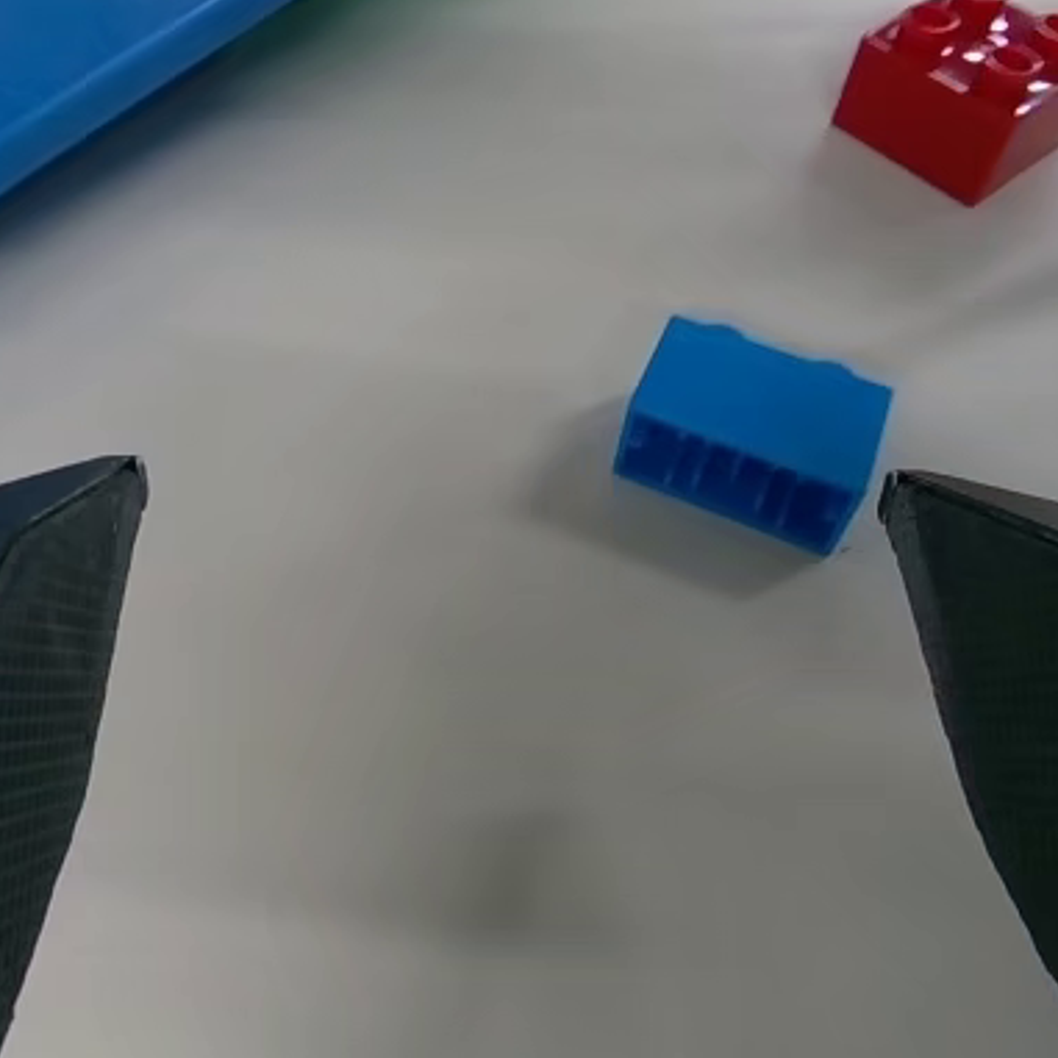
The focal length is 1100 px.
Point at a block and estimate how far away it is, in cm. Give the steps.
Position in the image: (970, 84)
Opposite edges: (914, 174), (1014, 7)
Size in the image = √((1014 − 914)² + (174 − 7)²) = 195 px
Actual size ≈ 3.6 cm
Distance from the camera = focal length × actual size ÷ size in the image = 1100 × 3.6 ÷ 195 = 20.3 cm
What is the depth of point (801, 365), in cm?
15.1
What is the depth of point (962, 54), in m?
0.194
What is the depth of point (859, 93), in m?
0.202
